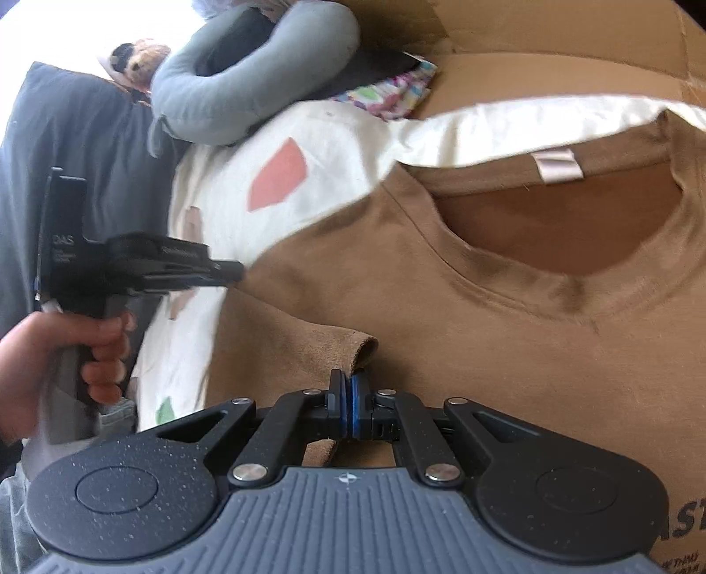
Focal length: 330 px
How far back from the lens is the brown T-shirt located at (x=508, y=335) in cm? Answer: Roughly 14.0 centimeters.
The folded-in sleeve located at (x=299, y=348) — depth in cm? Answer: Roughly 17.3 centimeters.
What depth does the camera see the surface at (x=266, y=496) at in cm? Answer: Roughly 5.0 centimeters.
How much deeper does the surface at (x=508, y=148) sit in the image than the surface at (x=584, y=320) in cm? Answer: Roughly 6.5 centimeters.
Say which is nearer to the lens: the surface at (x=313, y=356) or the surface at (x=320, y=95). Answer: The surface at (x=313, y=356).
depth from camera for the surface at (x=402, y=213)
In cm, please. Answer: Roughly 19.6 centimeters.
Tell me the distance from the viewpoint to the surface at (x=160, y=190). In cm, please. Answer: Roughly 39.6 centimeters.
